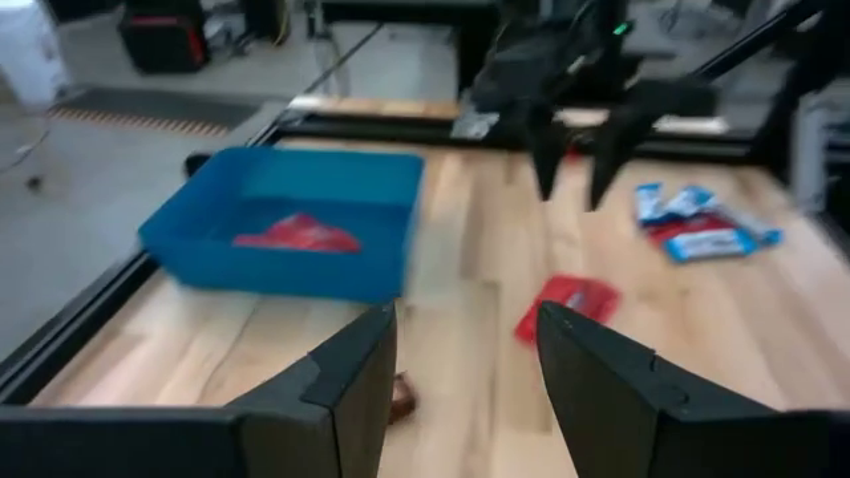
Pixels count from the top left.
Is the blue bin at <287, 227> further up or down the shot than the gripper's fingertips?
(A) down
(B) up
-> (B) up
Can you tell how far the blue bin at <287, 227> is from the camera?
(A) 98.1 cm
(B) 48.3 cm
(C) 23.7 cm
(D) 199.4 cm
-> (B) 48.3 cm
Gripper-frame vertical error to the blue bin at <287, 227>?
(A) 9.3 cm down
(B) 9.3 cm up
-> (A) 9.3 cm down
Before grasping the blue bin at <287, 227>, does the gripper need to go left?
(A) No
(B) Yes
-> (B) Yes
